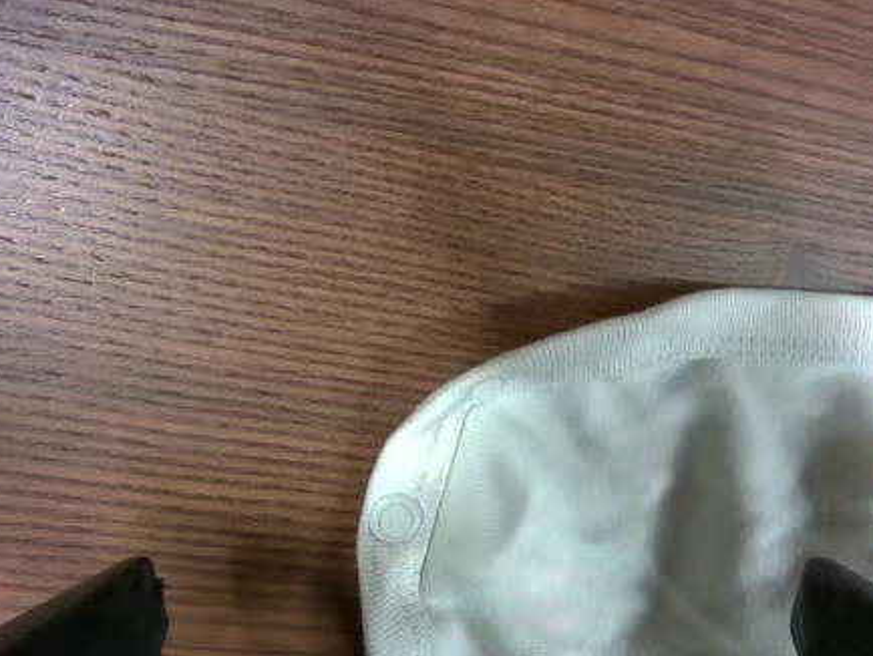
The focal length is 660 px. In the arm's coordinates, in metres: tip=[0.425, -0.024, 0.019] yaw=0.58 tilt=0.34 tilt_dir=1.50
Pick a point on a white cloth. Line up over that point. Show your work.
White cloth: pixel (749, 429)
Where the gripper would land: (448, 513)
Offset right in the image ≈ 0.063 m
Offset up in the image ≈ 0.012 m
Image right, in the arm's axes = (cos(yaw), sin(yaw)) = (cos(0.58), sin(0.58)) = (0.836, 0.548)
Image up, in the arm's axes = (-sin(yaw), cos(yaw)) = (-0.548, 0.836)
Move = offset right × image right + offset up × image up = 0.063 × (0.836, 0.548) + 0.012 × (-0.548, 0.836) = (0.046, 0.045) m
Goal = tip + move = (0.425, -0.024) + (0.046, 0.045) = (0.471, 0.021) m
Length of the move = √(0.046² + 0.045²) = 0.064 m
Lined up before moving (within 0.02 m)? 0.064 ≥ 0.02, so no
